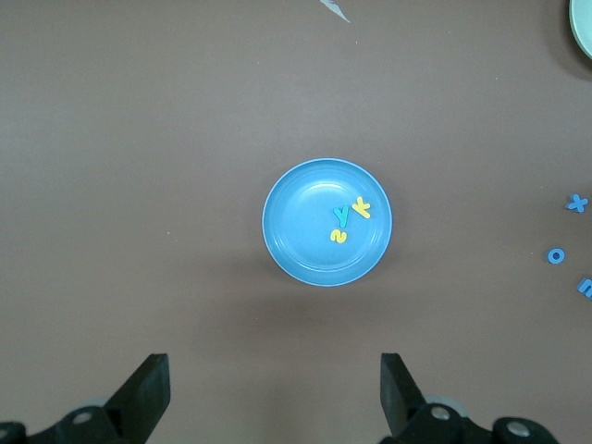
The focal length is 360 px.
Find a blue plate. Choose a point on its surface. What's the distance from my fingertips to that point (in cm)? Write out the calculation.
Where the fingertips would meet: at (276, 361), depth ~ 16.4 cm
Blue plate: at (326, 242), depth ~ 56.8 cm
Forward = object depth - fingertip depth = 56.8 - 16.4 = 40.4 cm
Right of the fingertips ~ 5.3 cm
Down from the fingertips ~ -3.6 cm
Distance = sqrt(forward**2 + right**2 + down**2) = sqrt(40.4**2 + 5.3**2 + (-3.6)**2) = 40.9 cm
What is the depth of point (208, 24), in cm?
53.9
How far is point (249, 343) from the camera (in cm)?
60.6
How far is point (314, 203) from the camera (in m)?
0.561
